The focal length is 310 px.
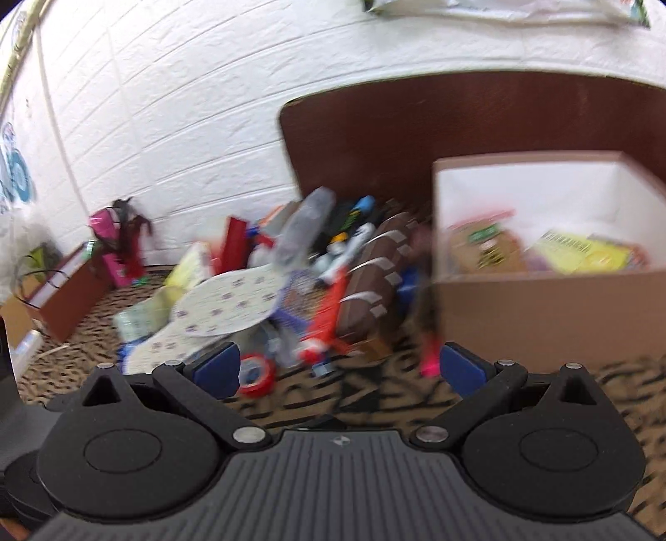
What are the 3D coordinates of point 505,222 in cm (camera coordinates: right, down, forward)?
(24.1, -7.0, 41.1)

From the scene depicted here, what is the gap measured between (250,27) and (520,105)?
0.404 metres

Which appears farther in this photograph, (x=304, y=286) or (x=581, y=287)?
(x=304, y=286)

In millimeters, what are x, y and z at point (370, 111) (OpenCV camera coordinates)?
(39, -216, 384)

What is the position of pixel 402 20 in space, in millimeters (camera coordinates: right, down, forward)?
(82, -336, 314)

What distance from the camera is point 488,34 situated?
29.5 centimetres

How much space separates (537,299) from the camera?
18.2 cm

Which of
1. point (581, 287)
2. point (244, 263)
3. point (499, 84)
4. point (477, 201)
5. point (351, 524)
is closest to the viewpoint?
point (351, 524)

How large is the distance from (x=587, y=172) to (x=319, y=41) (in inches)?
16.74

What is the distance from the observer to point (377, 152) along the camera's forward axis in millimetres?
415

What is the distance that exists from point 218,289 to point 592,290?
13.84 inches

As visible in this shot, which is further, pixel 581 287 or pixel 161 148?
pixel 161 148

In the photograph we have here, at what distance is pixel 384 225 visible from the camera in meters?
0.342

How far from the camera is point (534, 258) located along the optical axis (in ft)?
0.962

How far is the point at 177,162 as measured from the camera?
0.510 m

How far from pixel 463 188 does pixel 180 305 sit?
0.387 m

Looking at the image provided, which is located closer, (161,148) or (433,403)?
(433,403)

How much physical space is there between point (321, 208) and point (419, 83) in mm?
214

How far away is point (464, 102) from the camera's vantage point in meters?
0.344

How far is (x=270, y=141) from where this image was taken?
0.457m

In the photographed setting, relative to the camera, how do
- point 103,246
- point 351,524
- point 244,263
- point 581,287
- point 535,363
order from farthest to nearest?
point 103,246 → point 244,263 → point 535,363 → point 581,287 → point 351,524

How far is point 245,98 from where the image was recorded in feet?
1.380

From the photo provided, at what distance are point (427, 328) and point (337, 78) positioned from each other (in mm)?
353
